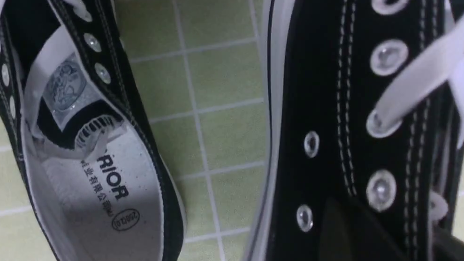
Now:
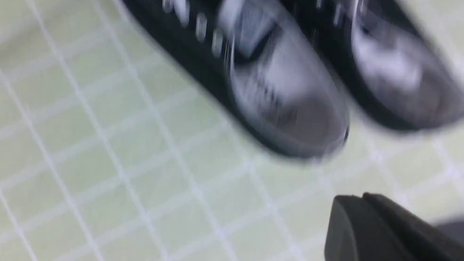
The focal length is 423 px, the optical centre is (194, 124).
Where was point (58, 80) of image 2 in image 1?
out of view
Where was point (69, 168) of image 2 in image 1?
out of view
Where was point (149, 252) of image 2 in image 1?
out of view
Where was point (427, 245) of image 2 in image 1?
on the gripper
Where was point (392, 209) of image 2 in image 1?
on the gripper
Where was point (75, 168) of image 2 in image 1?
out of view
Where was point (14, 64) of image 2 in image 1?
out of view
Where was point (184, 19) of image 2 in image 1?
out of view
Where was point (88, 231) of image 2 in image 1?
out of view
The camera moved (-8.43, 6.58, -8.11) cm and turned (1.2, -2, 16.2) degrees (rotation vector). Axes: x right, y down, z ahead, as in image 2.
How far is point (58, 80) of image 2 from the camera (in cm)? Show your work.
Match in image 1: out of view, so can't triangulate
Depth ≈ 35.8 cm
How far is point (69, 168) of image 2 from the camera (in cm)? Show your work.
Match in image 1: out of view, so can't triangulate
Depth ≈ 35.2 cm
